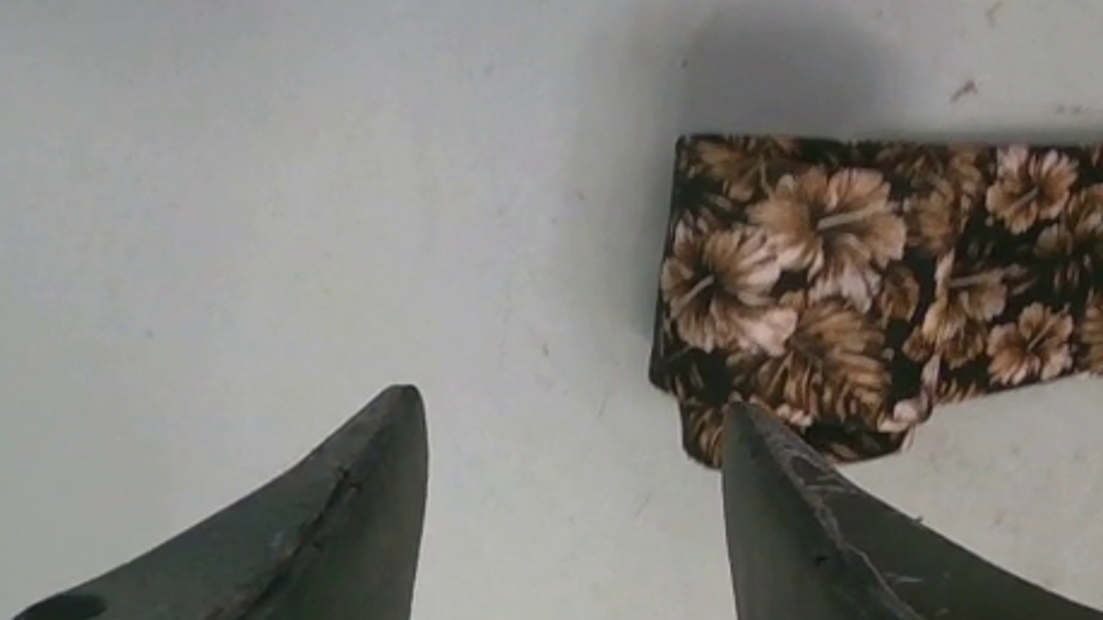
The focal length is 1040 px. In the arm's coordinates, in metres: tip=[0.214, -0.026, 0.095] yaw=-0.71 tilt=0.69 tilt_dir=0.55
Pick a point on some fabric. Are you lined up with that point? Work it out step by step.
Fabric: at (895, 277)
Where the gripper would land if it went straight down: (472, 294)
Error right in the image: about 0.077 m
Error up in the image: about 0.010 m
Image right, in the arm's axes = (cos(yaw), sin(yaw)) = (cos(-0.71), sin(-0.71)) = (0.758, -0.652)
Image up, in the arm's axes = (-sin(yaw), cos(yaw)) = (0.652, 0.758)
Move = error right * image right + error up * image up = 0.077 * (0.758, -0.652) + 0.010 * (0.652, 0.758) = (0.065, -0.043) m
Target = tip + move = (0.214, -0.026) + (0.065, -0.043) = (0.279, -0.069) m
Distance to move = sqrt(0.065^2 + (-0.043)^2) = 0.078 m
Lined up (within 0.02 m)? 0.078 >= 0.02, so no
